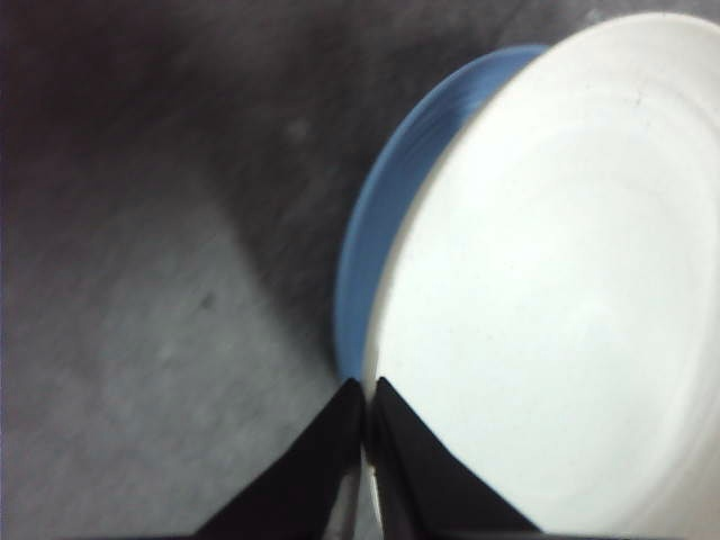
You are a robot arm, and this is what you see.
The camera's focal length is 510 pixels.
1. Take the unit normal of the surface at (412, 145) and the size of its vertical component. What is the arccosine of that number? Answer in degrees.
18°
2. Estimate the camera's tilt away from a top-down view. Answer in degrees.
30°
